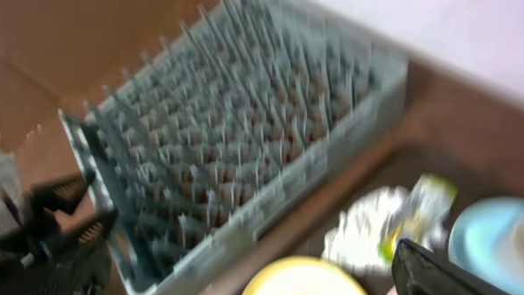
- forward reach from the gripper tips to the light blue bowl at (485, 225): 207 millimeters
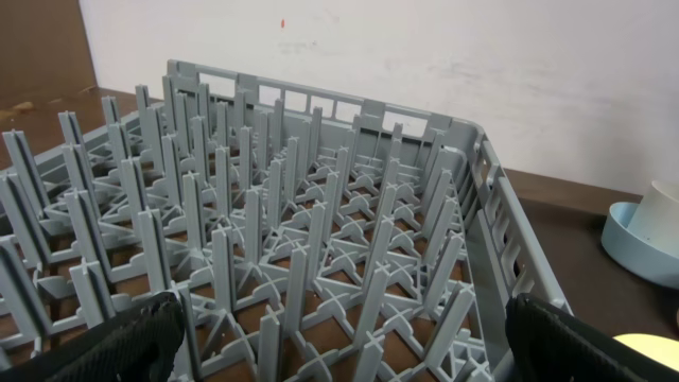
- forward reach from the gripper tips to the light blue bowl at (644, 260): 239 millimeters
